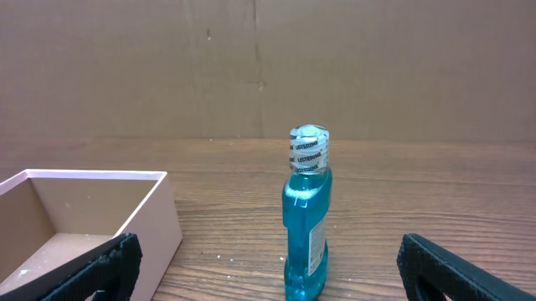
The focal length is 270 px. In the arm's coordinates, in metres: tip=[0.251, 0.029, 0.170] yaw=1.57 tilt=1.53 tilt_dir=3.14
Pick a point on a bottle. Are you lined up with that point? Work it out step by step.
Bottle: pixel (307, 184)
Going straight down, the gripper lands: below the picture
Offset right in the picture ≈ 0.031 m
Offset up in the picture ≈ 0.108 m
Picture right, in the arm's axes = (cos(yaw), sin(yaw)) = (cos(1.57), sin(1.57)) = (0.001, 1.000)
Picture up, in the arm's axes = (-sin(yaw), cos(yaw)) = (-1.000, 0.001)
Move = offset right × picture right + offset up × picture up = 0.031 × (0.001, 1.000) + 0.108 × (-1.000, 0.001) = (-0.108, 0.031) m
Target = tip + move = (0.251, 0.029) + (-0.108, 0.031) = (0.143, 0.060) m
Length of the move = √((-0.108)² + 0.031²) = 0.112 m
Lined up (within 0.02 m)? 0.112 ≥ 0.02, so no
